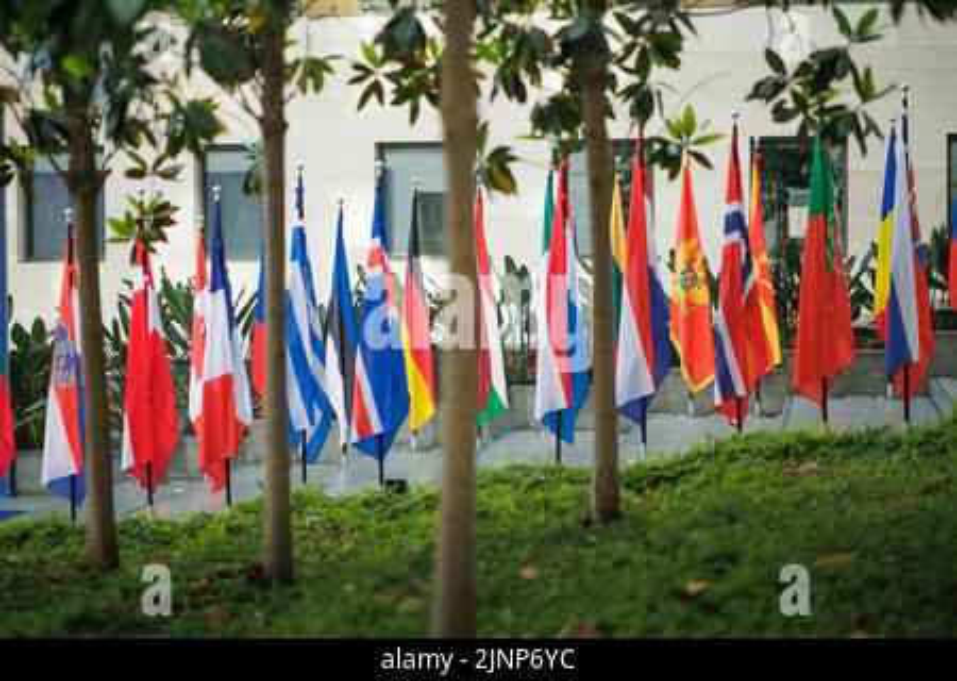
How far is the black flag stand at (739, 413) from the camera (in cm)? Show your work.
Endpoints: (739, 397), (739, 434)
Actual size ≈ 30.6 cm
Apparent size = 434 − 397 = 37 px
Focal length ≈ 1390 px
Distance = focal length × actual size / apparent size = 1390 × 30.6 / 37 = 1149.6 cm
